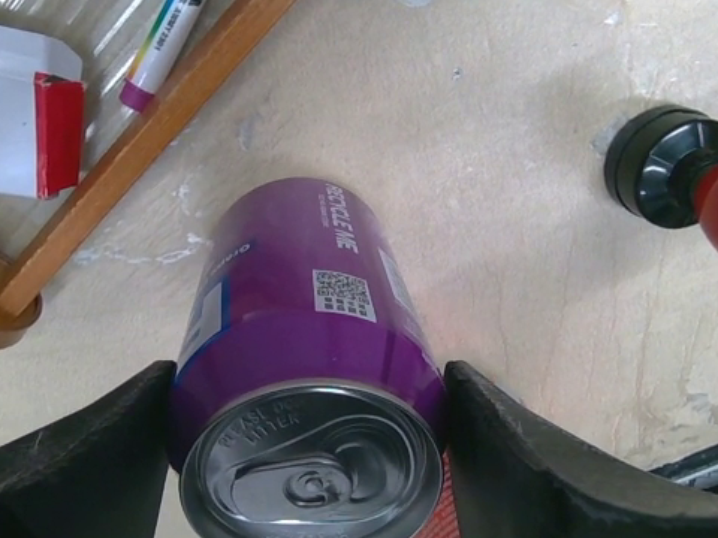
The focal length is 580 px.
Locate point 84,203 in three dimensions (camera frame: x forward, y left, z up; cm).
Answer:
(17.5, 8.4, 2.0)

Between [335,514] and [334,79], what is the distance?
0.137 metres

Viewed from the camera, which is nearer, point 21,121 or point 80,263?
point 21,121

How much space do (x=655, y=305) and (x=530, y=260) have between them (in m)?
0.065

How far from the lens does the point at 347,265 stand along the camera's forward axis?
0.146 metres

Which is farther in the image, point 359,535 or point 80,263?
point 80,263

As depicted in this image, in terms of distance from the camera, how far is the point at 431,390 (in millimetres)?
125

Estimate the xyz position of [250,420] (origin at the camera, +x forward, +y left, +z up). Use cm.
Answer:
(11.1, 2.1, -2.9)

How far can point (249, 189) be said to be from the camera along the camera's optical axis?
209 mm

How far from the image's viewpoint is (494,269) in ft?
0.772

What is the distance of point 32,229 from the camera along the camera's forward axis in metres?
0.203

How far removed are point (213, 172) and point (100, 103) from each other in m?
0.042

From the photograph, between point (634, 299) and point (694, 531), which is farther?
point (634, 299)

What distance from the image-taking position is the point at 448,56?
0.197 metres

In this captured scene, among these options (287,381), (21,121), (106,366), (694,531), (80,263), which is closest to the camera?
(694,531)

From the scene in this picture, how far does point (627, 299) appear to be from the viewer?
0.250m

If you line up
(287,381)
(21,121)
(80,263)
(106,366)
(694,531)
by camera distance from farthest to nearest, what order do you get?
(106,366) → (80,263) → (21,121) → (287,381) → (694,531)

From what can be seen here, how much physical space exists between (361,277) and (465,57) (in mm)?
99

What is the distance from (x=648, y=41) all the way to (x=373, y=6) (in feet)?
0.319

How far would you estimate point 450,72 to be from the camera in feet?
0.655

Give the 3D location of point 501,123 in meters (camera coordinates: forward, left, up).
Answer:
(0.210, -0.051, 0.052)

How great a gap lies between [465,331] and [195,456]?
155mm

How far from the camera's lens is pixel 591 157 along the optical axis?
0.219 meters
